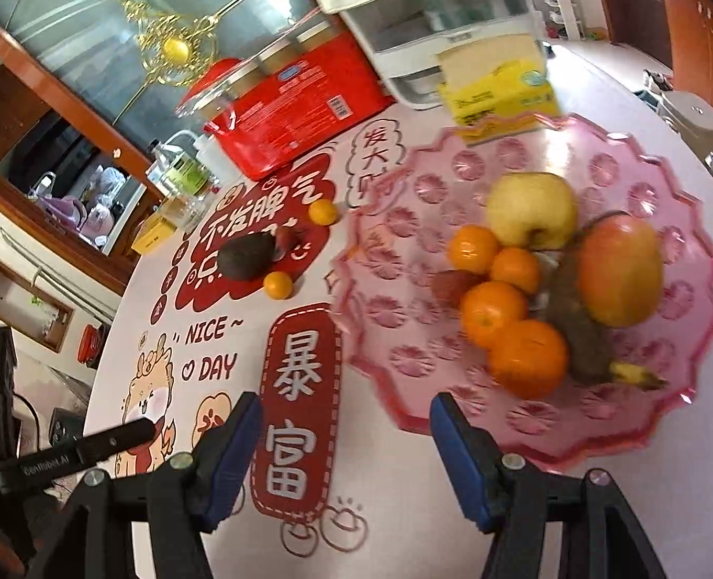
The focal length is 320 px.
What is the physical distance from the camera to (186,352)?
40.2cm

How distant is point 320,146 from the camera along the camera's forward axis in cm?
51.7

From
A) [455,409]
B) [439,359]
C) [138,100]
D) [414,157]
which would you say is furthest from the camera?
[138,100]

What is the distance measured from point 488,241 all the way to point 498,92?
8.26 inches

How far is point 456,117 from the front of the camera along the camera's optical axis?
310 millimetres

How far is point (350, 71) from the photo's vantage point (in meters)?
0.422

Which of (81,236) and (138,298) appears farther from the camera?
(81,236)

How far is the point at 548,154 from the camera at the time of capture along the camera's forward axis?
0.735 ft

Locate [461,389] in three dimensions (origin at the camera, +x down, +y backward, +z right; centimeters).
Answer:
(5.8, -17.4, 6.2)

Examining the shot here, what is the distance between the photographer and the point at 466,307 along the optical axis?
19.9 centimetres

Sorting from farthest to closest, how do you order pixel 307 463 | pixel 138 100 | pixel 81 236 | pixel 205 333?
pixel 81 236, pixel 138 100, pixel 205 333, pixel 307 463

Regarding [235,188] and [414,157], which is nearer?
[414,157]

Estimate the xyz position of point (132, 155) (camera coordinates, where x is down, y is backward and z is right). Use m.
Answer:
(-0.389, -0.674, -0.616)

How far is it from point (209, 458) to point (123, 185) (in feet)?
6.509

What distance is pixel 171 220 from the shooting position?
0.608 m

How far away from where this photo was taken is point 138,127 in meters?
0.624

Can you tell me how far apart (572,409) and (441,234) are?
0.175 metres

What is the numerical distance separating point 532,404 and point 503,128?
229mm

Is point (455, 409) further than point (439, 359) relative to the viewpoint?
No

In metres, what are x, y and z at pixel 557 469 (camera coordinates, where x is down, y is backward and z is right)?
(0.076, -0.102, 0.089)

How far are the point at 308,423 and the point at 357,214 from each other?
180mm

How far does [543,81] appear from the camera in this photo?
0.849ft

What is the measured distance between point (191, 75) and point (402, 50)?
1.613 ft
